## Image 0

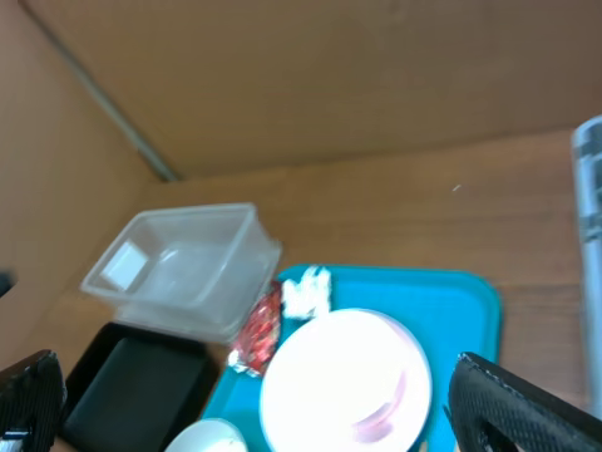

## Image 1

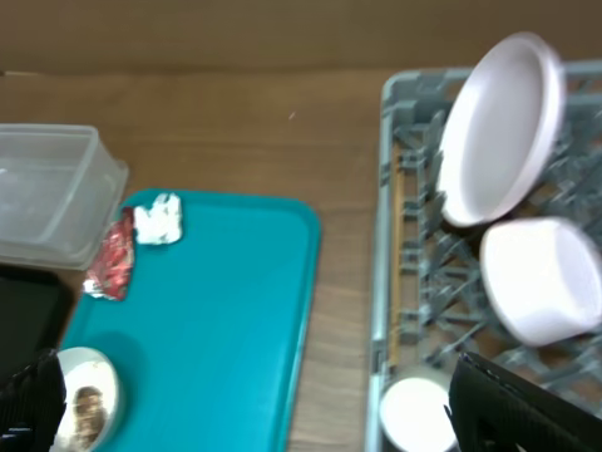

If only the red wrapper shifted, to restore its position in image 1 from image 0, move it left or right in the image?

left

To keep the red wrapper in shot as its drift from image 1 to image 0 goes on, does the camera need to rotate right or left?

right

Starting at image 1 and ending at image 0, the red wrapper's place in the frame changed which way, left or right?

right

